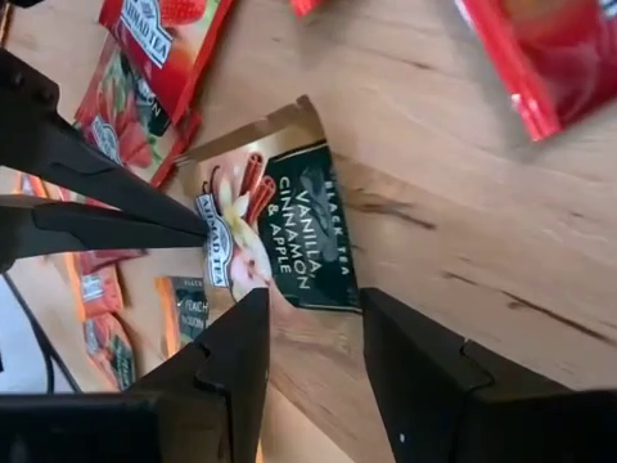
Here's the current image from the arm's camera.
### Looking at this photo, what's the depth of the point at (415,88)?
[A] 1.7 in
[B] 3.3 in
[B] 3.3 in

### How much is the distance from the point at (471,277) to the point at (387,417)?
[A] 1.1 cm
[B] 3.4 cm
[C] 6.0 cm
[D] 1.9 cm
[B] 3.4 cm

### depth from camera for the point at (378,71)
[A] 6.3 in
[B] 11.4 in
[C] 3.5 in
[C] 3.5 in

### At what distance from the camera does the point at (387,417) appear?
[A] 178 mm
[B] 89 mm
[B] 89 mm

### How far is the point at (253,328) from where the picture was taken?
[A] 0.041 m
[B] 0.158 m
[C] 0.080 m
[C] 0.080 m

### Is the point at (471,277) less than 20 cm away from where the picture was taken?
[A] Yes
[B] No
[A] Yes

